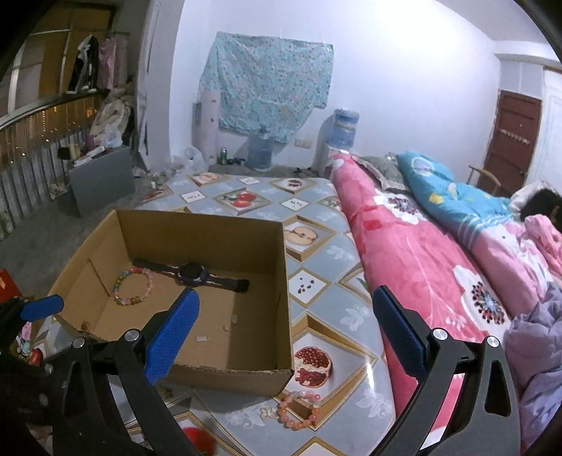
The distance from the camera to the point at (x=360, y=152) is 2.134m.
Along the camera's viewing axis, the point at (x=131, y=275) is 0.309m out.
In the real scene, the point at (x=308, y=55) and the point at (x=131, y=275) are separated by 2.277m, point to point.
distance from the point at (x=144, y=323) to the point at (x=406, y=320) is roughly 0.326m
